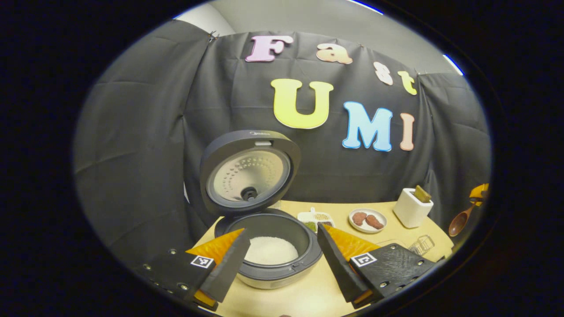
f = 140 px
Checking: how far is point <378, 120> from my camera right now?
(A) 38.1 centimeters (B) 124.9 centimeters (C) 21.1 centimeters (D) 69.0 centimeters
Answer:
(D) 69.0 centimeters
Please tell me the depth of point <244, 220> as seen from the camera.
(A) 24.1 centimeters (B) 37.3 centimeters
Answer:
(B) 37.3 centimeters
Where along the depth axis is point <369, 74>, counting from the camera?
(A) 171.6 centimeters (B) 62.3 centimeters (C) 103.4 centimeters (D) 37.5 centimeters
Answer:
(B) 62.3 centimeters
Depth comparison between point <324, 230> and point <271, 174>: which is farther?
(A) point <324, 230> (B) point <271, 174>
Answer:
(B) point <271, 174>
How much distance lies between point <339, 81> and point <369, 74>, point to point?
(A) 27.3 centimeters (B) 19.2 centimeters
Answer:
(A) 27.3 centimeters
